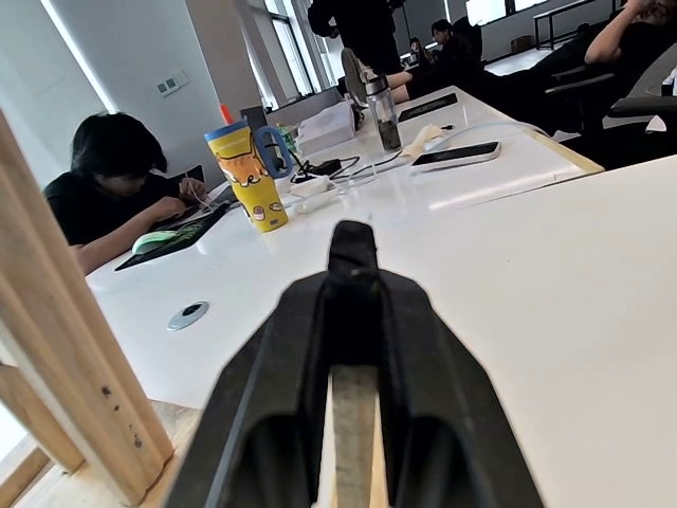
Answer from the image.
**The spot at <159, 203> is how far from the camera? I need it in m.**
1.047 m

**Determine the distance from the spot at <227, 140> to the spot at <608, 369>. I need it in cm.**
61.0 cm

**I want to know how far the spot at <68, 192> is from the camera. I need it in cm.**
101.6 cm

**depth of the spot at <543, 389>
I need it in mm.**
192 mm

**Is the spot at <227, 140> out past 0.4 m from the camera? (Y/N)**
Y

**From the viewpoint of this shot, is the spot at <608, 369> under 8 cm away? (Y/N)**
N

